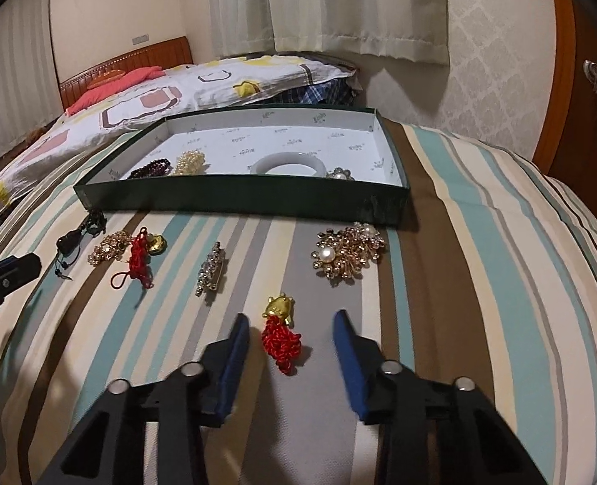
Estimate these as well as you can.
how far away is the spot at <326, 153> from the camera in this shot
I need it in millimetres.

around 268 millimeters

Ranking the spot at <95, 149> and the spot at <142, 94> by distance from the camera, which comes out farther?

the spot at <142, 94>

Say the depth of the spot at <408, 332>. I need it in millimetres.

around 119 millimeters

how far apart the spot at <349, 247> and the spot at <95, 149>
I need it in millimetres.

around 603 millimeters

